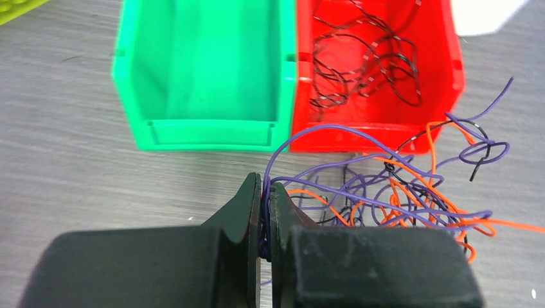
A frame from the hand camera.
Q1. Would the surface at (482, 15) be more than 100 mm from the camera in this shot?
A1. yes

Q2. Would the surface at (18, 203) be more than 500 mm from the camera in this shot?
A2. no

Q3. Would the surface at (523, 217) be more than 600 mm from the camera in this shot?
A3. no

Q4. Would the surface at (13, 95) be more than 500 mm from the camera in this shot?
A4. no

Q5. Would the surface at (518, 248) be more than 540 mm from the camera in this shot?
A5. no

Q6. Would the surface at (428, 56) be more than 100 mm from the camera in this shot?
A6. yes

